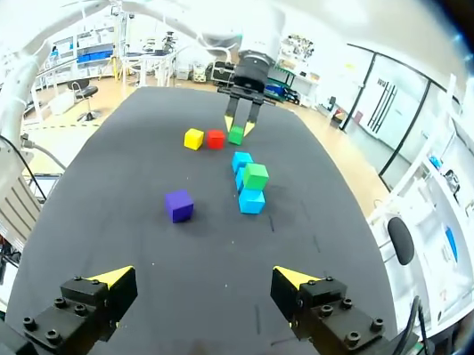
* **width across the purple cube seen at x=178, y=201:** 4 cm
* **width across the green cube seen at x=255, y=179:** 4 cm
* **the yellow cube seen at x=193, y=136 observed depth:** 36 cm
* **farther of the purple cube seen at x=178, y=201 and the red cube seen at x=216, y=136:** The red cube
